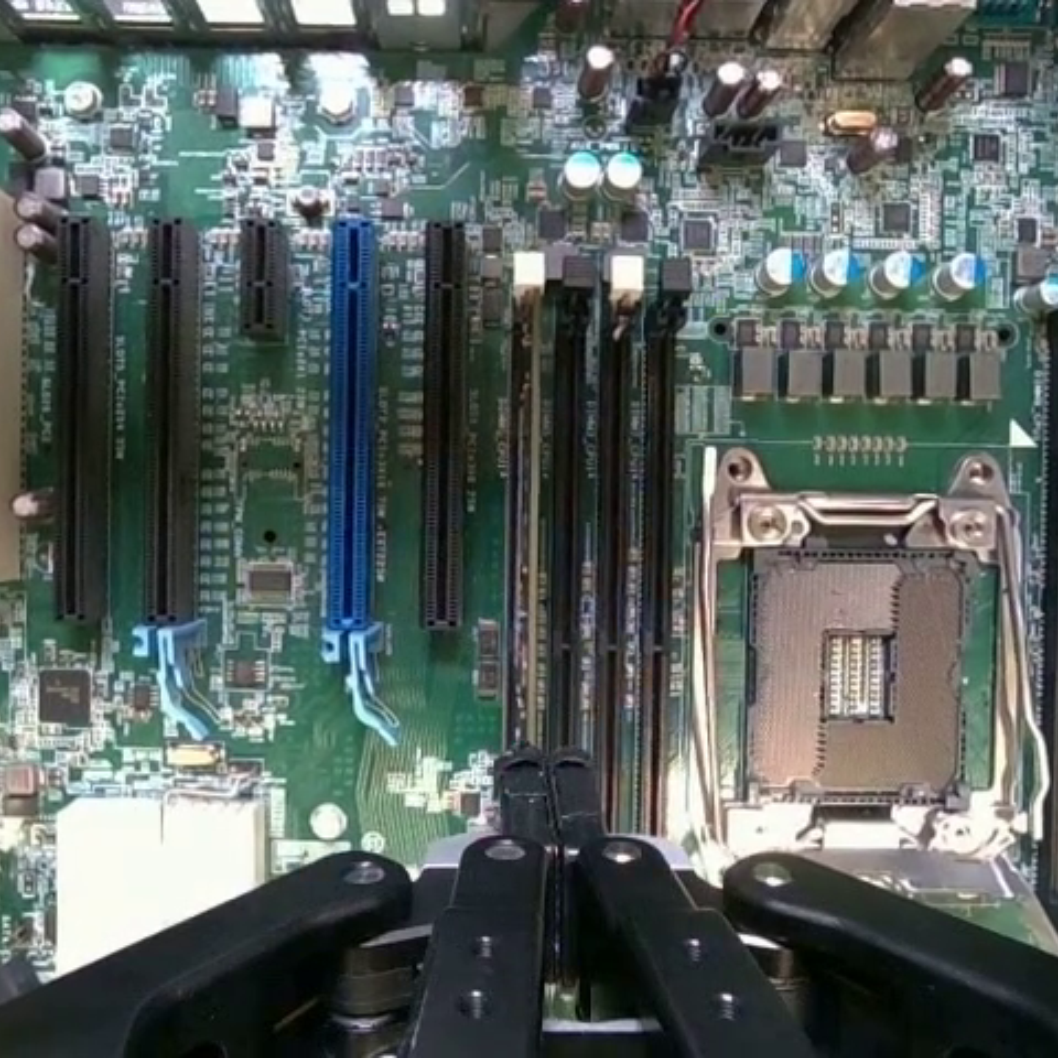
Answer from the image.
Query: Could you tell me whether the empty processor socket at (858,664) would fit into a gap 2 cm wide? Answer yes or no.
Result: no
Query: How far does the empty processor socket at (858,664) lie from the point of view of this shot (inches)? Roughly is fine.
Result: That's 8 in.
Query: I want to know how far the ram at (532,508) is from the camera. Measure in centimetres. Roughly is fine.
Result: Approximately 20 cm.
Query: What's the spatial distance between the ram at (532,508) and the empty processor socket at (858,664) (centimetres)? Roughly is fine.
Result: Best guess: 8 cm.
